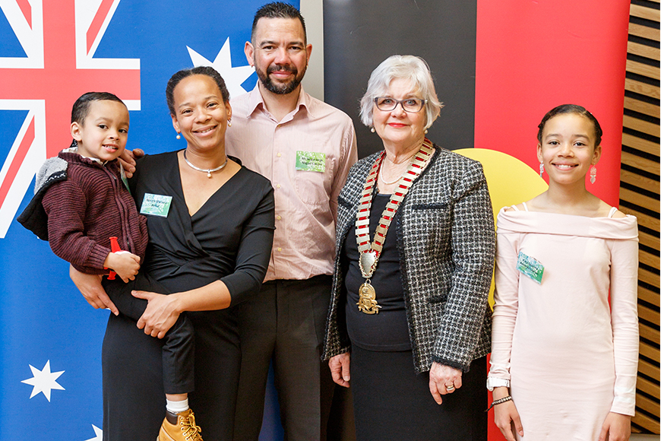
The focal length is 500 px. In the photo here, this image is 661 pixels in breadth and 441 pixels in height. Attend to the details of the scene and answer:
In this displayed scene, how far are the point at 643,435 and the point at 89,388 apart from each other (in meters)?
3.85

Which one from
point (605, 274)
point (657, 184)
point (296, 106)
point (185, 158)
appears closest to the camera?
point (605, 274)

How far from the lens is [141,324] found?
171 cm

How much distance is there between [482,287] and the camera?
170 centimetres

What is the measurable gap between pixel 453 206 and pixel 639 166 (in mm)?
2665

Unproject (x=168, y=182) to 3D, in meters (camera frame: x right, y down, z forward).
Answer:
(-0.61, -0.14, 1.88)

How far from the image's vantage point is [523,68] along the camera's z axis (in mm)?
2410

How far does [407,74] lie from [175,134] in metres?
1.33

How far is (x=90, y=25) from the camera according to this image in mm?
2510

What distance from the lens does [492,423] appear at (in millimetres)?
2568

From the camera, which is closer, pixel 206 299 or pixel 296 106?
pixel 206 299

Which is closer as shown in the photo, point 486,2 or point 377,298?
point 377,298

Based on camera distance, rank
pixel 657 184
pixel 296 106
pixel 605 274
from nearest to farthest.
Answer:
1. pixel 605 274
2. pixel 296 106
3. pixel 657 184

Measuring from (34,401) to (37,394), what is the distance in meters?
0.04

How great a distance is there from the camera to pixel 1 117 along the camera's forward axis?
2500 mm

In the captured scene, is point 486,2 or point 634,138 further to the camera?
point 634,138

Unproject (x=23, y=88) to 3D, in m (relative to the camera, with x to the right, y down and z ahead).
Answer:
(-1.53, -0.66, 2.50)

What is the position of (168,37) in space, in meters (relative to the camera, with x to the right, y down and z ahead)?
(-0.82, -0.93, 2.54)

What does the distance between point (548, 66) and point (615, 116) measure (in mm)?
384

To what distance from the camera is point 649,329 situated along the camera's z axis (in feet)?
12.3

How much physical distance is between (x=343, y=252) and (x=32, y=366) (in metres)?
1.79

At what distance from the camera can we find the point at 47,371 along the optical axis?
2561 mm

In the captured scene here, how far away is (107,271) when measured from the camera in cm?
175
